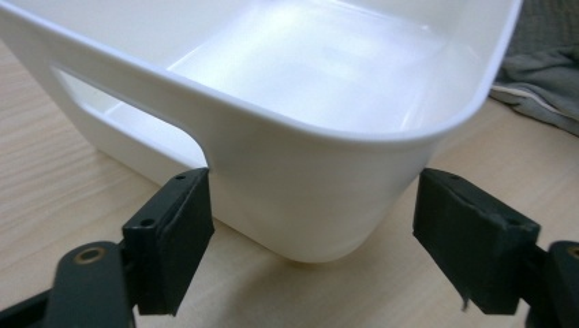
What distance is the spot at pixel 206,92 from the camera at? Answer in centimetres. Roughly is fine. 7 cm
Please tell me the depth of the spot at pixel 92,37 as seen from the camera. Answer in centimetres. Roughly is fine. 17 cm
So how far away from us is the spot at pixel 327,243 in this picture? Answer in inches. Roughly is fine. 5 in
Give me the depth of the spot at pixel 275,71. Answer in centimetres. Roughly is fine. 22 cm
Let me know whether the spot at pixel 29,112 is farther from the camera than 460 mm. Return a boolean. false
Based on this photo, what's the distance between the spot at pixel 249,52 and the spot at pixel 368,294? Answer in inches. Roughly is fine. 8 in
